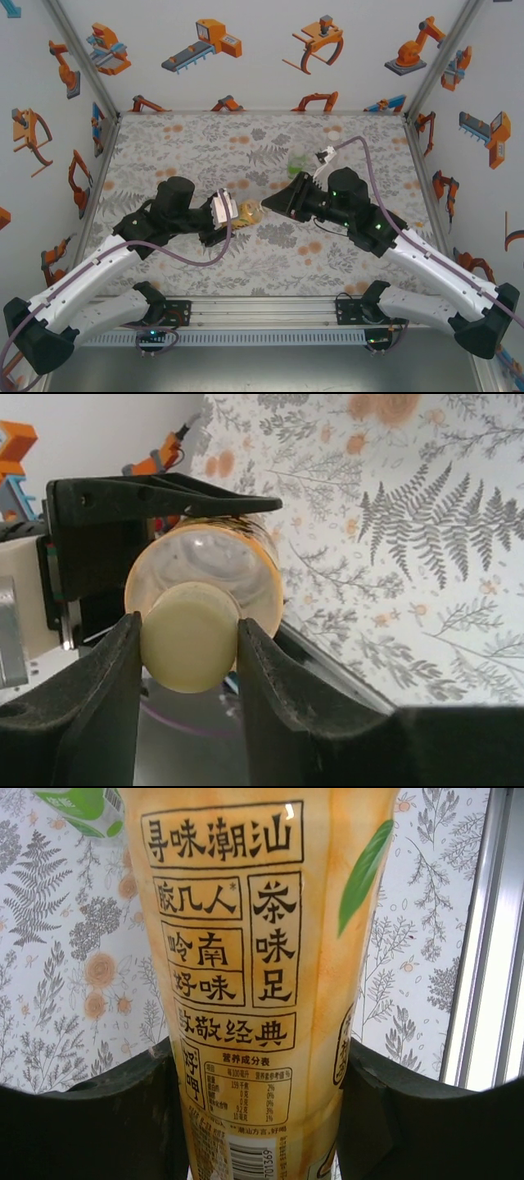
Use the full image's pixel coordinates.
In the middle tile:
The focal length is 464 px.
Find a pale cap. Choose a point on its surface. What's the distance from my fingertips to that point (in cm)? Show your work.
Where the fingertips would meet: at (191, 623), depth ≈ 14.9 cm
Pale cap: at (190, 634), depth ≈ 13.7 cm
Forward = object depth - fingertip depth = 13.7 - 14.9 = -1.2 cm
Right of the fingertips ≈ 0.0 cm
Down from the fingertips ≈ 0.2 cm
Total distance = sqrt(forward^2 + right^2 + down^2) = sqrt((-1.2)^2 + 0.0^2 + 0.2^2) = 1.2 cm
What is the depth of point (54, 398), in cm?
68.1
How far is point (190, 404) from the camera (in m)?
0.785
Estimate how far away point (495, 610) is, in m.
0.336
